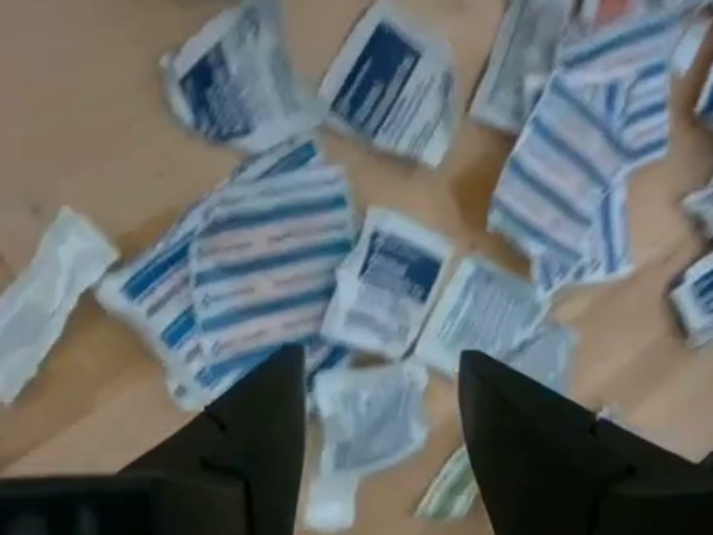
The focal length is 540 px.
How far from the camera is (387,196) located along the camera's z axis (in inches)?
7.74

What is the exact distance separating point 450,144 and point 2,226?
152 mm

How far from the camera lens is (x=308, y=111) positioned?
0.178 metres

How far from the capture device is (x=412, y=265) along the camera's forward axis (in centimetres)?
20.1

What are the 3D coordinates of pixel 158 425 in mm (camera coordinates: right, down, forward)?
(-68, 55, 180)

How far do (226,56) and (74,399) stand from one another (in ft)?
0.391

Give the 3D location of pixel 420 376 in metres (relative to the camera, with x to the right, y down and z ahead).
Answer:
(0.026, 0.044, 0.216)

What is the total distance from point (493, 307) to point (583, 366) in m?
0.069

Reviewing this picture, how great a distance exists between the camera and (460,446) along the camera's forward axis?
23.4cm

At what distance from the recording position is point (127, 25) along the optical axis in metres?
0.153

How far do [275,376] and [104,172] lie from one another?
0.103 m

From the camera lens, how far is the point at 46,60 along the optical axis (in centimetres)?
14.7

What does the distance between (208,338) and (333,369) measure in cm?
4.9

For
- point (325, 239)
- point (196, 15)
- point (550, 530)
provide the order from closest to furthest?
point (550, 530) → point (196, 15) → point (325, 239)

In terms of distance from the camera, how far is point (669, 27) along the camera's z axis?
224 millimetres

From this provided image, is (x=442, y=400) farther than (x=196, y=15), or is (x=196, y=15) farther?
(x=442, y=400)

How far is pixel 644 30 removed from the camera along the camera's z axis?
22.0 cm

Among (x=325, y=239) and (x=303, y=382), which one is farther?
(x=325, y=239)

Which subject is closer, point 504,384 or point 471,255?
point 504,384

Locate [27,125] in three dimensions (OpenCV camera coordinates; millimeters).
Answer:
(-94, -40, 148)

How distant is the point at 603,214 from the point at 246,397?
199mm

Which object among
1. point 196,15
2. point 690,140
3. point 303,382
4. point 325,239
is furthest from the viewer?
point 690,140

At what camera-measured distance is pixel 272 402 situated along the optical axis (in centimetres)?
7.9
